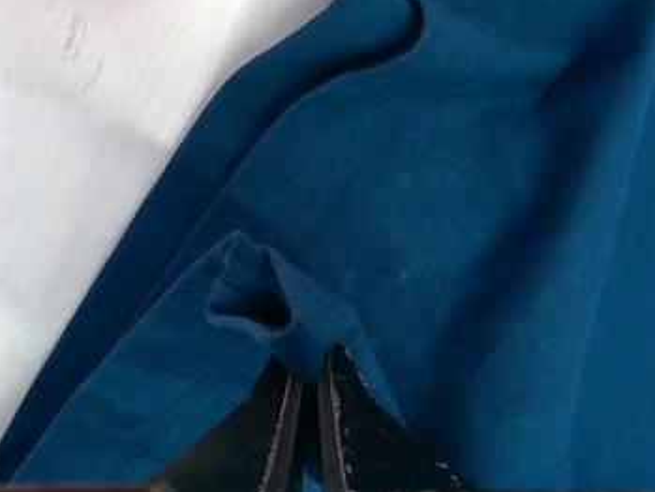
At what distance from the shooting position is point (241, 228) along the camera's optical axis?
6.76 inches

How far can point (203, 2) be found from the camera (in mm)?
166

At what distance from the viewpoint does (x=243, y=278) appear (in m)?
0.160

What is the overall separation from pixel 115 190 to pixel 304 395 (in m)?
0.079

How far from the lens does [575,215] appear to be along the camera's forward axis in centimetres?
17.6

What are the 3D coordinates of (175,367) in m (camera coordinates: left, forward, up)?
(0.035, 0.168, -0.028)

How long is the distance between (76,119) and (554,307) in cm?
12.0

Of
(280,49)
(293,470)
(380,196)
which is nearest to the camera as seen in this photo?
(293,470)

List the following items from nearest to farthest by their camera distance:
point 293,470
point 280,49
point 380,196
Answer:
point 293,470 < point 280,49 < point 380,196

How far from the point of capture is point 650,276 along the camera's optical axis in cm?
20.4

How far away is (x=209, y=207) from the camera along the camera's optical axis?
0.169 meters

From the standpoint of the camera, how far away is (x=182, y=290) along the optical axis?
16.3 cm

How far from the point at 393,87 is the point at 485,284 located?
56 millimetres

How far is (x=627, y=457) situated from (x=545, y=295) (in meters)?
0.068

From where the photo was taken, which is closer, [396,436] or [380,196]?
[396,436]

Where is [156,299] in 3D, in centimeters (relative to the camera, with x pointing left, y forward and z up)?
(3.9, 16.9, -1.2)

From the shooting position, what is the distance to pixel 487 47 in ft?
0.544

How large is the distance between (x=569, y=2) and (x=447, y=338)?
87 millimetres

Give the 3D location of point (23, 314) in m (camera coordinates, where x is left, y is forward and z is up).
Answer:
(0.070, 0.167, -0.016)

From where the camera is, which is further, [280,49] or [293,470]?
[280,49]

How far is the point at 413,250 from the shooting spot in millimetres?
185

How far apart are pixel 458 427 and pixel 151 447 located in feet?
0.251

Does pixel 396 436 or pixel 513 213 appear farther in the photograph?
pixel 513 213
